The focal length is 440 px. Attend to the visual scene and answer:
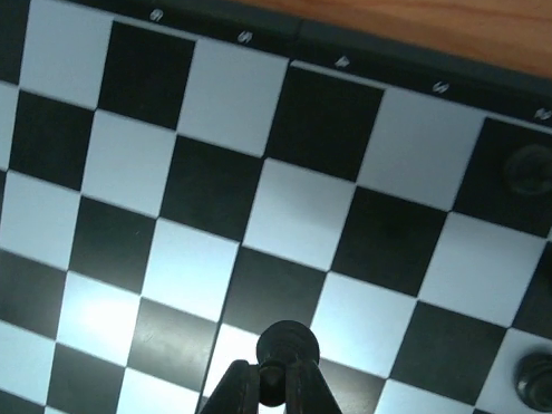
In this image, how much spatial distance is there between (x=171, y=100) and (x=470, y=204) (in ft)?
0.35

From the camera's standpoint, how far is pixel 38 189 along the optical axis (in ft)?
0.54

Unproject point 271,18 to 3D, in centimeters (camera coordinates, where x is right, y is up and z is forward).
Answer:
(-0.2, 6.1, 14.5)

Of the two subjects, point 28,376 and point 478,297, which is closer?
point 478,297

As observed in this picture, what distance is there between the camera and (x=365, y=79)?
5.59 inches

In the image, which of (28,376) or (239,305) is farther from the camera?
(28,376)

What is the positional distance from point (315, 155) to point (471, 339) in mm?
82

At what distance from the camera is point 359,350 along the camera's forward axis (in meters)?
0.15

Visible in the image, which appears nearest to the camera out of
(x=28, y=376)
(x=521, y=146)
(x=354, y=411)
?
(x=521, y=146)

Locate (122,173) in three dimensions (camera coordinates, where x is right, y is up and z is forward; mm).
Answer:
(-56, 12, 159)

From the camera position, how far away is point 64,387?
176 mm

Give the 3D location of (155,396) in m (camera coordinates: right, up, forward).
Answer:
(-0.048, -0.076, 0.170)

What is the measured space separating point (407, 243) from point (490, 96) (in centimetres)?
5.2

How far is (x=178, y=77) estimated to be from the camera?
0.15 metres

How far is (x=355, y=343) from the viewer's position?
0.504ft

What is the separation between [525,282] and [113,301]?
14.8 cm

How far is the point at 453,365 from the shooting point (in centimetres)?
14.9

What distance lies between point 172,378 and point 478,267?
0.12 metres

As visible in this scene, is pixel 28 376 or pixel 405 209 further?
pixel 28 376

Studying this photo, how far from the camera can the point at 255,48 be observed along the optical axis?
0.479 feet

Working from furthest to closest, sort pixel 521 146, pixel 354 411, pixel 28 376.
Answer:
pixel 28 376 > pixel 354 411 > pixel 521 146

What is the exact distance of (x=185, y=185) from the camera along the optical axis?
0.16m

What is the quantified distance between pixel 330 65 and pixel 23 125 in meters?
0.12
